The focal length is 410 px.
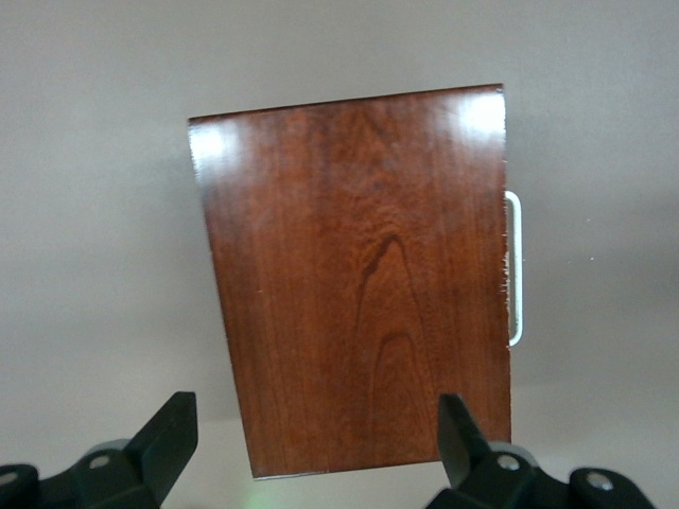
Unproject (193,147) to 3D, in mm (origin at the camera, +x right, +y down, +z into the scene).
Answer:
(-123, -92, 337)

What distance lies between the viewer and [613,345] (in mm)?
608

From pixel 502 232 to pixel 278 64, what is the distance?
1.165ft

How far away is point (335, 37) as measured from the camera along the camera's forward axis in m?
0.515

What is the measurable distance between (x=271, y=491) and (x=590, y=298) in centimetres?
57.4

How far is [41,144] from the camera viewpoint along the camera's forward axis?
537 mm

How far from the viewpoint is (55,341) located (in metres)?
0.596

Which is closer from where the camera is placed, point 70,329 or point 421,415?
point 421,415

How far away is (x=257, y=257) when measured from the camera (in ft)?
1.171

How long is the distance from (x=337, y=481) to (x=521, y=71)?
65.6cm

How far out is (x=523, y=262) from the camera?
580mm

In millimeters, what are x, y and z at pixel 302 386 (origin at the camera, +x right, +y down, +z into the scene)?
(-37, 119, 384)

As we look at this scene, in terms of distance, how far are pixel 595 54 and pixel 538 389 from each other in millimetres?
473

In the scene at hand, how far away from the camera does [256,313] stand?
14.48 inches

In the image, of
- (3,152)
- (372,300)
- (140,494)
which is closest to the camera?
(140,494)

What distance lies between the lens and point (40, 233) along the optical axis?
0.563m
